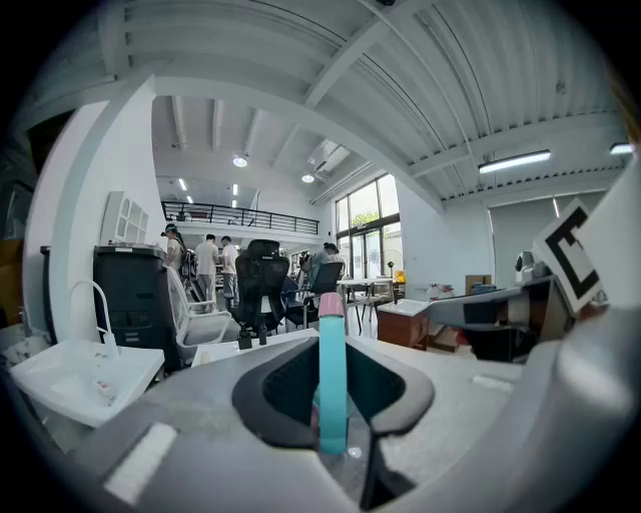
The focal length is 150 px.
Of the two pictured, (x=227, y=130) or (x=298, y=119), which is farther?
(x=227, y=130)

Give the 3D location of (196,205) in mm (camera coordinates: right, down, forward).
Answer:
(-4970, -2091, 4788)

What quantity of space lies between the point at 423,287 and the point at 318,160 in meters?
5.105

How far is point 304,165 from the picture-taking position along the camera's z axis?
6089 mm

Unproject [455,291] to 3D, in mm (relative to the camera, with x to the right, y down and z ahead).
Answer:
(3091, 758, 2812)

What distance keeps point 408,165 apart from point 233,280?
13.238 ft

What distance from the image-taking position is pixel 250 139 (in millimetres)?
4561

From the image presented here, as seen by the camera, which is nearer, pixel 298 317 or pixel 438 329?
pixel 298 317

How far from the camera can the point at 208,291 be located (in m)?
2.678

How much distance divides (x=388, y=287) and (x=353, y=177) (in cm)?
412.9

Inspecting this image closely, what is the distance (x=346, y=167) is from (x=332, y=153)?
32.95 inches

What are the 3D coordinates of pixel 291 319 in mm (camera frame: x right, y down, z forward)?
(-283, 564, 1334)

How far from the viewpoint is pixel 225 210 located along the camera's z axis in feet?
18.013

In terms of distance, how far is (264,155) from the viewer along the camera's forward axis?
554.4 cm

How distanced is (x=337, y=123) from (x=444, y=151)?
5.427ft

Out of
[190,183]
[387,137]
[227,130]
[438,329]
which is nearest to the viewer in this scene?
[387,137]

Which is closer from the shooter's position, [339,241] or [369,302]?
[369,302]

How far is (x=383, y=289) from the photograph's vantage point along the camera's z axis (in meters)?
4.176

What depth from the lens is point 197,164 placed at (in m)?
4.489

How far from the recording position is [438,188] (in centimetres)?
259.6

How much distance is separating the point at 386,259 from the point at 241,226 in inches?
216.37

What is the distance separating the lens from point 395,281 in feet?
13.022

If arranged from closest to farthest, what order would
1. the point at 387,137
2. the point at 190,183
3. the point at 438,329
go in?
the point at 387,137
the point at 438,329
the point at 190,183
